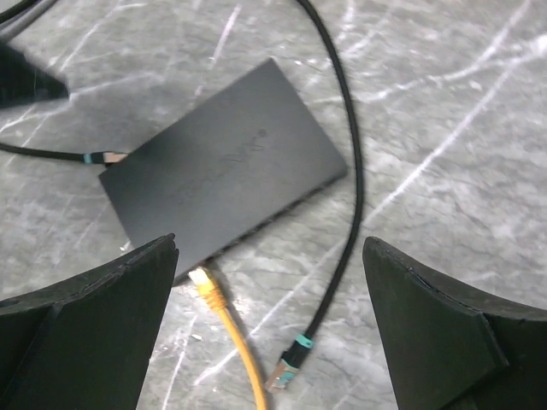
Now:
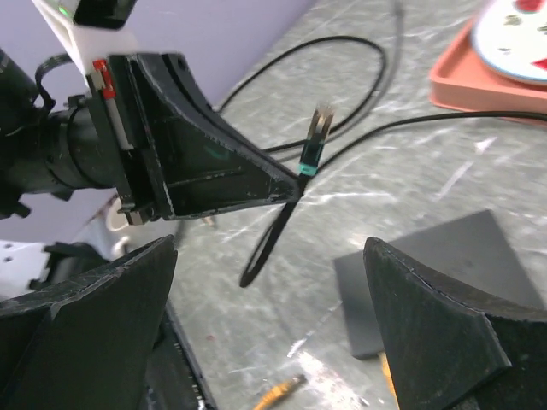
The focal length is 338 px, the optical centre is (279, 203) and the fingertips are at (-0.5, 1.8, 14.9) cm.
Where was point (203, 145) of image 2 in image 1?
out of view
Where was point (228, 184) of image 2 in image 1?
out of view
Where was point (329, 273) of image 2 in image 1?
[105, 203]
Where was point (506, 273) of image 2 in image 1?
[304, 135]
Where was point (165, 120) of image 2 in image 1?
out of view
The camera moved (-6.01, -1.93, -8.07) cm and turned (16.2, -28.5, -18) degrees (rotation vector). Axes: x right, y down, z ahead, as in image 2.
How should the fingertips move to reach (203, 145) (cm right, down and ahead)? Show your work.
In image 1: out of view, so can't triangulate
Depth ≈ 20.4 cm
Right of the camera = (x - centre x) * depth / focal length = (203 - 279) * 20.4 / 338 = -4.6 cm
Down from the camera = (y - centre y) * depth / focal length = (145 - 203) * 20.4 / 338 = -3.5 cm
From the fingertips = (right, down, depth) - fingertips = (-4.6, -3.5, 20.4) - (-0.5, 1.8, 14.9) = (-4.1, -5.3, 5.5) cm
If I closed now, would that point be between the fingertips? no
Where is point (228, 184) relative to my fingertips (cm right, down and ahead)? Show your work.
In image 1: out of view, so can't triangulate
Depth ≈ 21.2 cm
Right of the camera = (x - centre x) * depth / focal length = (228 - 279) * 21.2 / 338 = -3.2 cm
Down from the camera = (y - centre y) * depth / focal length = (184 - 203) * 21.2 / 338 = -1.2 cm
From the fingertips = (right, down, depth) - fingertips = (-3.2, -1.2, 21.2) - (-0.5, 1.8, 14.9) = (-2.7, -3.0, 6.3) cm
If I closed now, would that point be between the fingertips? no
